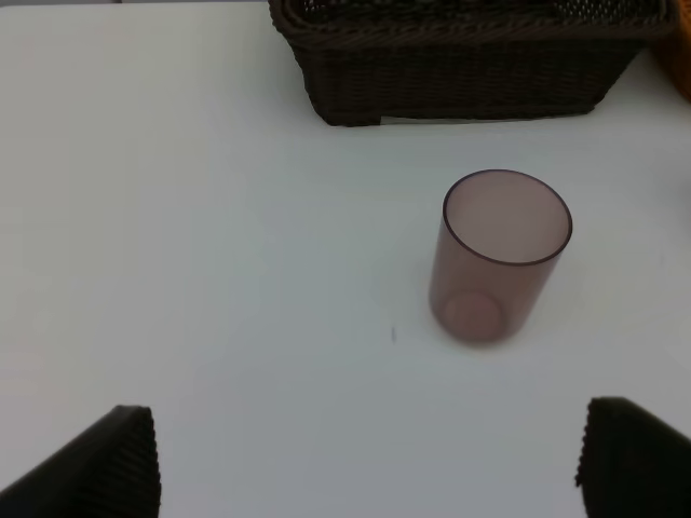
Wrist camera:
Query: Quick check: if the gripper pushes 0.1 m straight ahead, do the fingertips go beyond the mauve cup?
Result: no
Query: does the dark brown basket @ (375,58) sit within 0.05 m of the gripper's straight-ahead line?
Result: yes
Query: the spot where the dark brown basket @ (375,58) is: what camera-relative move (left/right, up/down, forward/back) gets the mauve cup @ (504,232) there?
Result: left 0.075 m, up 0.127 m and forward 0.073 m
